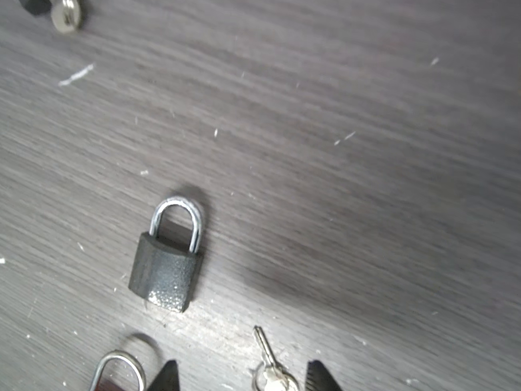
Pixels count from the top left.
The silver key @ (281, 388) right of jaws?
yes
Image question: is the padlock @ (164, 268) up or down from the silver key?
up
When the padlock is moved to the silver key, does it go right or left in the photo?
right
